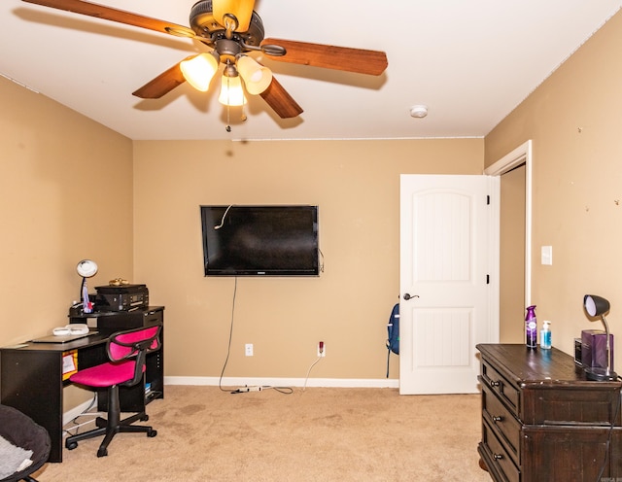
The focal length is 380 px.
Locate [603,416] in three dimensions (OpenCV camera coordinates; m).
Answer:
(1.32, 0.79, 1.72)

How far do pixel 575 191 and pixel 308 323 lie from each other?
258 centimetres

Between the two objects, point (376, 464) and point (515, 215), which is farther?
point (515, 215)

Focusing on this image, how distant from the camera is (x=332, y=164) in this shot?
392 centimetres

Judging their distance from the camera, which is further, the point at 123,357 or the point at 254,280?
the point at 254,280

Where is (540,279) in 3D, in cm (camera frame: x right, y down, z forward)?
(155, 26, 258)

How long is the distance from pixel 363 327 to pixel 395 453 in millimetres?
1391

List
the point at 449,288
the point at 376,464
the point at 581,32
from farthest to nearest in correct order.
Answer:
the point at 449,288
the point at 376,464
the point at 581,32

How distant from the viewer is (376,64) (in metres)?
1.54

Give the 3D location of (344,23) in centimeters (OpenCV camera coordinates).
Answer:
(17, -111, 196)

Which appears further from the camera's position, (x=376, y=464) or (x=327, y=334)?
(x=327, y=334)

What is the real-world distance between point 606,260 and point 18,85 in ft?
12.5

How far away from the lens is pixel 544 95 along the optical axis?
254 centimetres

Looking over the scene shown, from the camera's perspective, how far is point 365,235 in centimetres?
390

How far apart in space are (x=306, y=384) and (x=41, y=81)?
3388 mm

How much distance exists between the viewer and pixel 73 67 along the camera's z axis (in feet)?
8.04

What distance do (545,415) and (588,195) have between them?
1164 millimetres

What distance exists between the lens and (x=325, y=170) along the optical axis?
12.9ft

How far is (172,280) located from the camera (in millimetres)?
3998

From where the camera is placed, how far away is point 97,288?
129 inches

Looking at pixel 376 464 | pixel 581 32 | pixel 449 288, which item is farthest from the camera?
pixel 449 288

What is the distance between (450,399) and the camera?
3506 mm

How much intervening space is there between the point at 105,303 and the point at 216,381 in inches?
54.4
